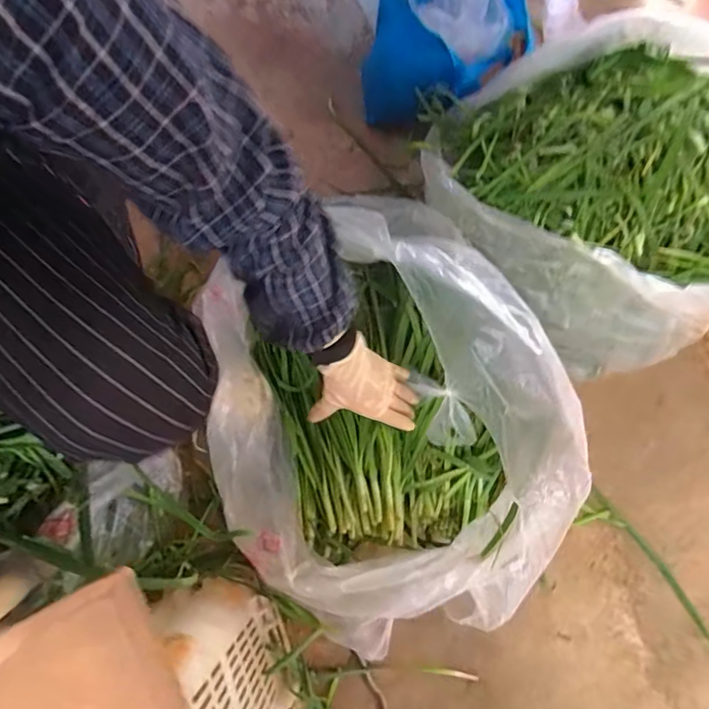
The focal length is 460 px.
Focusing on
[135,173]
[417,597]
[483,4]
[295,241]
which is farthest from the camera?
[483,4]

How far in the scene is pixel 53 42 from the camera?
0.184 meters

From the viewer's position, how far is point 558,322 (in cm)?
66.1

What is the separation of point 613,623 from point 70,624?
70.6 cm

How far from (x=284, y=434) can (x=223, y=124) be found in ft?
1.496

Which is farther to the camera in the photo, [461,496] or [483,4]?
[483,4]

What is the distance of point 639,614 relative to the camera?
0.672m

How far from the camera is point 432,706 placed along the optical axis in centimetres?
63.3

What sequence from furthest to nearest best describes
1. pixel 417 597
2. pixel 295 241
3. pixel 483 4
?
pixel 483 4
pixel 417 597
pixel 295 241

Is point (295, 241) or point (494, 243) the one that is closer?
point (295, 241)

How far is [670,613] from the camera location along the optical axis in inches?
26.36

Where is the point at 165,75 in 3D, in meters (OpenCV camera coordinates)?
(-0.093, -0.137, 0.228)

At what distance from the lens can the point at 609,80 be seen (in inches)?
25.70

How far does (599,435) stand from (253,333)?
1.829ft

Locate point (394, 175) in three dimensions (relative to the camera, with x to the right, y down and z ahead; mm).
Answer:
(74, -333, 859)

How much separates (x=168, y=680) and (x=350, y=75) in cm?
94.8

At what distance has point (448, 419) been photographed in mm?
617

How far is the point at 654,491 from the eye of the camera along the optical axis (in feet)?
2.315

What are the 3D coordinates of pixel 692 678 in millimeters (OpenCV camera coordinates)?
(474, 454, 648)

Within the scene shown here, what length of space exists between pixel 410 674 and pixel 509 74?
876 millimetres

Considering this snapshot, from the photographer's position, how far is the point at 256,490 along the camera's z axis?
60.0 centimetres

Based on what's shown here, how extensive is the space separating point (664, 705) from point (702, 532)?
244mm

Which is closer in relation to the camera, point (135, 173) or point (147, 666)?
point (135, 173)
